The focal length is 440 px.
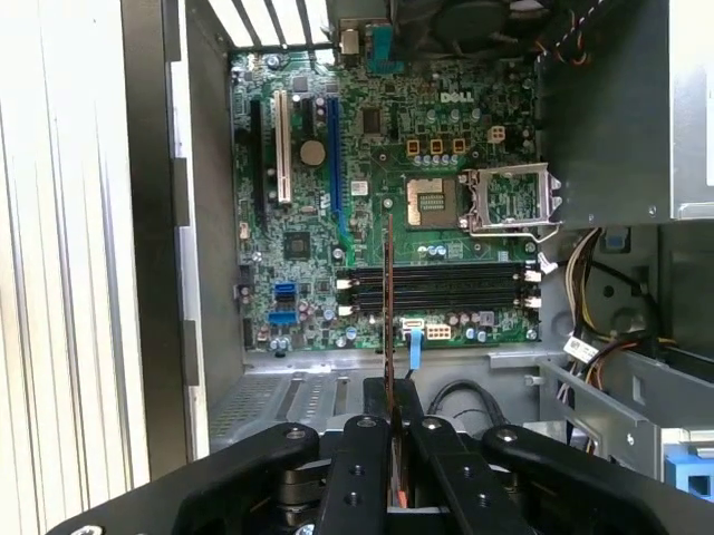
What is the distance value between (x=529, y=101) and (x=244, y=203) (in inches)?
9.65

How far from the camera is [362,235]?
1.186 feet

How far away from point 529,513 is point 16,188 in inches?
17.48

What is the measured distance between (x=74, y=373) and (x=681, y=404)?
460mm

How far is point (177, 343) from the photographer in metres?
0.208

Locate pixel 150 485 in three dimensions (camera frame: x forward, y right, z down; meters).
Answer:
(0.089, -0.042, 0.043)

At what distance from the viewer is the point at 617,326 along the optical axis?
377mm

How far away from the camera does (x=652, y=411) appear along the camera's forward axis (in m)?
0.295

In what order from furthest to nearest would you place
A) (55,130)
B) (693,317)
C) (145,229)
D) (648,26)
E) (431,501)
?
(55,130)
(693,317)
(648,26)
(145,229)
(431,501)

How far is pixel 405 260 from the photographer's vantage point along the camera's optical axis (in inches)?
14.29

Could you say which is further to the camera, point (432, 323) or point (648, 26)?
point (432, 323)

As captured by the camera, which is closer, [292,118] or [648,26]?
[648,26]

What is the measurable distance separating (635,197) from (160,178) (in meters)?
0.251

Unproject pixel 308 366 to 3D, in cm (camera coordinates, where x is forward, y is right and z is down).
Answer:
(37.7, -4.2, 8.0)

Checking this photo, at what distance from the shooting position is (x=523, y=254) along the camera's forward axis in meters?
0.362

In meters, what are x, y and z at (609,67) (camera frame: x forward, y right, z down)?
(0.264, 0.153, -0.125)

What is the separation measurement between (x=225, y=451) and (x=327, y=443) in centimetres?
2.7

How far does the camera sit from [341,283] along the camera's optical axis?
1.133 ft

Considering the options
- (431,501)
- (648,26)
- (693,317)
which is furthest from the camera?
(693,317)

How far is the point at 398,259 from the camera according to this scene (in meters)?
0.363

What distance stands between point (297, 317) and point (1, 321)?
26.0cm

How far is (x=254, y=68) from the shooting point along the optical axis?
353 mm

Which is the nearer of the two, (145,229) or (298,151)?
(145,229)
